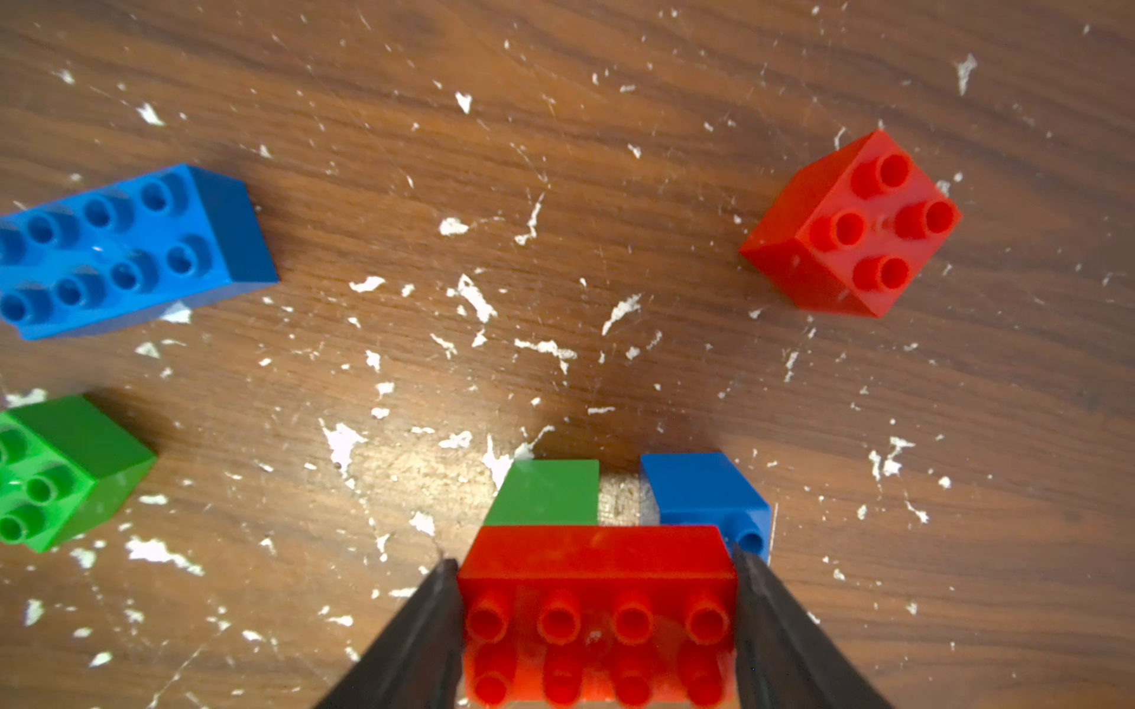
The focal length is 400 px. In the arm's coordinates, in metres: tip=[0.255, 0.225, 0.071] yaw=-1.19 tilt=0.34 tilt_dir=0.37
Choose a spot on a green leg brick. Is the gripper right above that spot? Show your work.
Green leg brick: pixel (550, 491)
Spot straight below the gripper: (588, 584)
Offset right in the picture ≈ -0.011 m
Offset up in the picture ≈ 0.008 m
Picture right, in the arm's axes = (cos(yaw), sin(yaw)) = (cos(-1.19), sin(-1.19)) = (0.372, -0.928)
Picture up, in the arm's axes = (-sin(yaw), cos(yaw)) = (0.928, 0.372)
Move = offset right × picture right + offset up × picture up = -0.011 × (0.372, -0.928) + 0.008 × (0.928, 0.372) = (0.003, 0.013) m
Target = tip + move = (0.255, 0.225) + (0.003, 0.013) = (0.258, 0.238) m
Length of the move = √(0.003² + 0.013²) = 0.013 m
Lined up (within 0.02 m)? 0.013 < 0.02, so yes
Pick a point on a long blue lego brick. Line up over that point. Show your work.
Long blue lego brick: pixel (695, 491)
Spot straight below the gripper: (588, 584)
Offset right in the picture ≈ 0.033 m
Offset up in the picture ≈ 0.009 m
Picture right, in the arm's axes = (cos(yaw), sin(yaw)) = (cos(-1.19), sin(-1.19)) = (0.372, -0.928)
Picture up, in the arm's axes = (-sin(yaw), cos(yaw)) = (0.928, 0.372)
Move = offset right × picture right + offset up × picture up = 0.033 × (0.372, -0.928) + 0.009 × (0.928, 0.372) = (0.021, -0.027) m
Target = tip + move = (0.255, 0.225) + (0.021, -0.027) = (0.276, 0.198) m
Length of the move = √(0.021² + (-0.027)²) = 0.034 m
Lined up already (within 0.02 m)? 0.034 ≥ 0.02, so no
